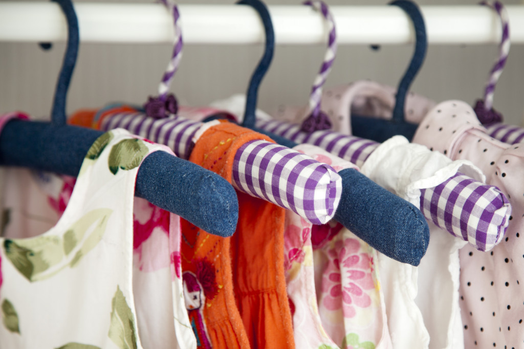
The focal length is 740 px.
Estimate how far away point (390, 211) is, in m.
0.46
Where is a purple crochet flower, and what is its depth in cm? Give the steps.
Location: (160, 107)
Edge pixels: (145, 109), (177, 103)
Size in pixels = sqrt((177 - 145)^2 + (109 - 103)^2) = 33 px
Real size ≈ 2.8 cm
Depth = focal length * real size / size in pixels = 740 * 2.8 / 33 = 62.8 cm
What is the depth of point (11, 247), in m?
0.55
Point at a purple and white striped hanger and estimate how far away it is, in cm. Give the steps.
Location: (430, 199)
Edge pixels: (258, 122), (497, 231)
Size in pixels = sqrt((497 - 258)^2 + (231 - 122)^2) = 263 px
Real size ≈ 17.4 cm
Depth = focal length * real size / size in pixels = 740 * 17.4 / 263 = 49.0 cm
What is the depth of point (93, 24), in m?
0.58
